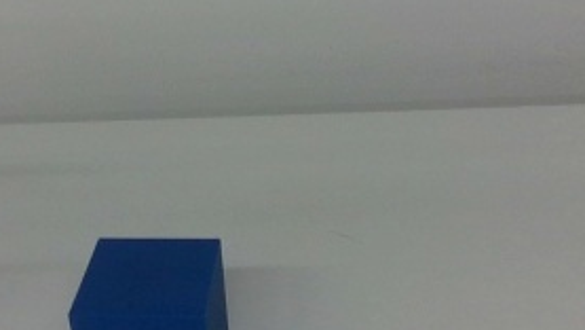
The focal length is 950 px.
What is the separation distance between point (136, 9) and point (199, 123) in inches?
3.91

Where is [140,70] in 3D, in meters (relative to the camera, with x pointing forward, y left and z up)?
(0.646, 0.104, 0.064)

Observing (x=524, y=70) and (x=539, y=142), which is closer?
(x=539, y=142)

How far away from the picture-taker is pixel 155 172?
0.53 metres

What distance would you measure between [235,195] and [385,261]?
95 millimetres

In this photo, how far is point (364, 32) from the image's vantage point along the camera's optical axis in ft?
2.09

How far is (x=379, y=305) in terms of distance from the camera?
420mm

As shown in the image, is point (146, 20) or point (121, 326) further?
point (146, 20)

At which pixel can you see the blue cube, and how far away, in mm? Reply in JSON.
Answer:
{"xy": [151, 328], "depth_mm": 337}

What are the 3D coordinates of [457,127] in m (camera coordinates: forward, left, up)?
(0.575, -0.097, 0.022)

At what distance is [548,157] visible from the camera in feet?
1.76

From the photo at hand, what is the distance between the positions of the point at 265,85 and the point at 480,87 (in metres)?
0.15

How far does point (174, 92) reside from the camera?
65.6cm

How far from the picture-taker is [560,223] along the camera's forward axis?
0.48 meters

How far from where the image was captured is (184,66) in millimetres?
646

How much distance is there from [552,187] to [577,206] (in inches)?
0.82

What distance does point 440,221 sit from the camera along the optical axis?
0.48m

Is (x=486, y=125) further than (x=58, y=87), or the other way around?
(x=58, y=87)
